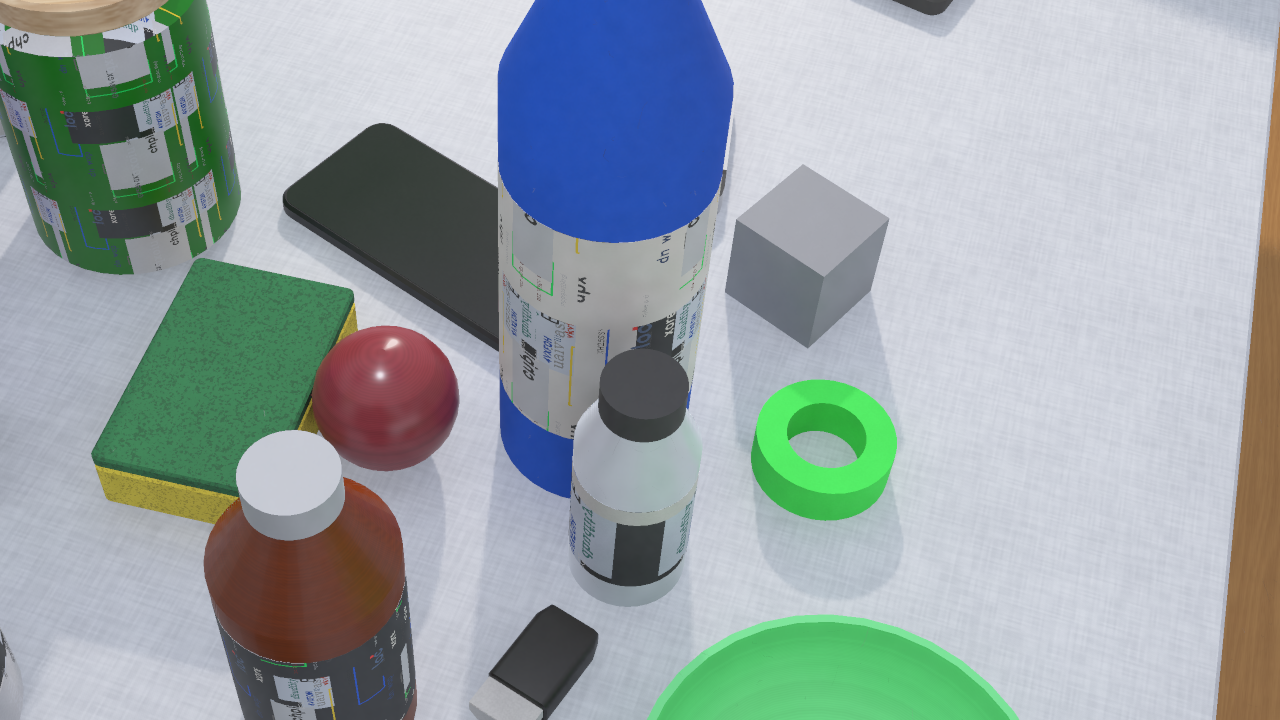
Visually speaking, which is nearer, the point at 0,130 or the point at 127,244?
the point at 127,244

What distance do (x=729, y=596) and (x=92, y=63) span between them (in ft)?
1.021

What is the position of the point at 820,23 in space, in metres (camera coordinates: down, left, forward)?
(-0.174, -0.093, 0.833)

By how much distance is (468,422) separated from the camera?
0.659m

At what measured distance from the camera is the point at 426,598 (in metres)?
0.607

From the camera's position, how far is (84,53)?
1.958 feet

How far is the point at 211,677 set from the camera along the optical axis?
581mm

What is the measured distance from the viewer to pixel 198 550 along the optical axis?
24.16 inches

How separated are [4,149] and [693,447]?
381 mm

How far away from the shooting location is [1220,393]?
69.4 cm

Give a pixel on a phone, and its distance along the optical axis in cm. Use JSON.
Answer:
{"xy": [409, 222], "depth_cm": 71.6}

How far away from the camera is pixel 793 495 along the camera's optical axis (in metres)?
0.633

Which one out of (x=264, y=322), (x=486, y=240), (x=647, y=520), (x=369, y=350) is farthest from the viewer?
(x=486, y=240)

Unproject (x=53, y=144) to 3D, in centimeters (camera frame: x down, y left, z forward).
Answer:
(-8.4, 23.0, 63.2)

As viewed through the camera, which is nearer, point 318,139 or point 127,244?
point 127,244

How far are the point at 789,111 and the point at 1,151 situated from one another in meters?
0.370

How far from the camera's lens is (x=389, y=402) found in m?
0.601

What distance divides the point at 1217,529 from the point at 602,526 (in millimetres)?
258
